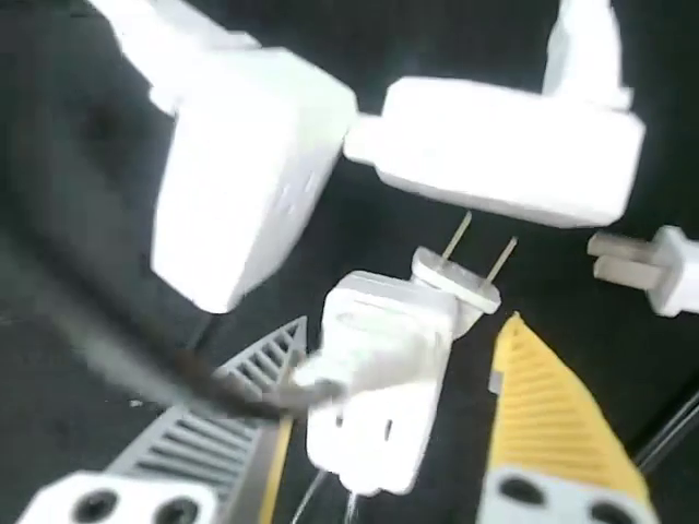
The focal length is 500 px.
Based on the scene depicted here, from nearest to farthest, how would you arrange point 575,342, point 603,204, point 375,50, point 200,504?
point 200,504 < point 603,204 < point 375,50 < point 575,342

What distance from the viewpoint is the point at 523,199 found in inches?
3.99

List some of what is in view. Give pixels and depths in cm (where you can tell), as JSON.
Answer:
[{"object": "white two-prong plug", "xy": [382, 382]}, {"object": "white rectangular socket block", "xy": [513, 153], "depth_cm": 9.8}]

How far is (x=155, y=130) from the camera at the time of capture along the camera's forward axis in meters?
0.130

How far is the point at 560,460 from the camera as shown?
0.081 meters

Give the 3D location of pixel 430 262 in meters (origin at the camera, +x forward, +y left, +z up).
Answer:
(0.121, -0.023, -0.002)

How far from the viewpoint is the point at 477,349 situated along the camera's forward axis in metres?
0.145

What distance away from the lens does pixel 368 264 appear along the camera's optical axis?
0.139m

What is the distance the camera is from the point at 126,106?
128 mm

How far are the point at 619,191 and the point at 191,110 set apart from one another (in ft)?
0.273

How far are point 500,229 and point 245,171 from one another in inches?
2.98

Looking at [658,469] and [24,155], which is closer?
[24,155]

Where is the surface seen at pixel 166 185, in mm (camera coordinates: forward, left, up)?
(95, 33, 13)

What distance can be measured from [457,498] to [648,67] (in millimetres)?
136

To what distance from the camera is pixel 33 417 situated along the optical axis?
0.529 feet

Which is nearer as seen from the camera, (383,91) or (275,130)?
(275,130)

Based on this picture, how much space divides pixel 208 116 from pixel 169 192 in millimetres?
18

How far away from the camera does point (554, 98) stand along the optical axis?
0.096 metres
